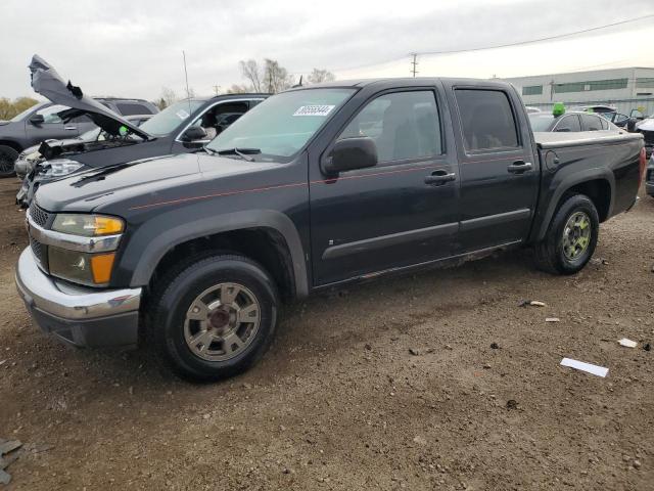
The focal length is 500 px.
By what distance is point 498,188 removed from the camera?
4117 mm

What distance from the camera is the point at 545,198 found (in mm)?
4500

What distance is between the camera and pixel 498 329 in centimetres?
381

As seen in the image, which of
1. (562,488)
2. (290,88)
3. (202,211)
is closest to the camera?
(562,488)

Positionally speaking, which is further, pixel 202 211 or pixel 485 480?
pixel 202 211

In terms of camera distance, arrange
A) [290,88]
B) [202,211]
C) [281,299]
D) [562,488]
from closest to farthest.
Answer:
[562,488]
[202,211]
[281,299]
[290,88]

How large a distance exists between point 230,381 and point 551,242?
3260mm

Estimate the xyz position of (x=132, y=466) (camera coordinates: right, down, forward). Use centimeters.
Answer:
(-94, 107, 242)

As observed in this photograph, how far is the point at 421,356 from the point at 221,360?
1340 mm

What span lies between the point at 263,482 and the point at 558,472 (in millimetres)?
1362

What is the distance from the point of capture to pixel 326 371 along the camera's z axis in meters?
3.25

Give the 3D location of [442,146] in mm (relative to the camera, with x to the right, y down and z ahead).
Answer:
(889, -756, 3840)

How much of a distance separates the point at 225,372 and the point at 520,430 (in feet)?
5.61

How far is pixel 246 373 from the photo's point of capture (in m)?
3.22

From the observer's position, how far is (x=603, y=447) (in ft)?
8.11

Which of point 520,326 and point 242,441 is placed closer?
point 242,441

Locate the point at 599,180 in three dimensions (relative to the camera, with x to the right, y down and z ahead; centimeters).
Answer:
(277, -66, 510)

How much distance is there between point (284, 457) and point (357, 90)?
243 centimetres

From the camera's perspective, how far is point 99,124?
589 cm

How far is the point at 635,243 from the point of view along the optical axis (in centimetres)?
603

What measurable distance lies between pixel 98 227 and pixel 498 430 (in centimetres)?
236

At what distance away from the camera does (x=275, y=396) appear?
298cm

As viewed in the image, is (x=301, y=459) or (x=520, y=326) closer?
(x=301, y=459)
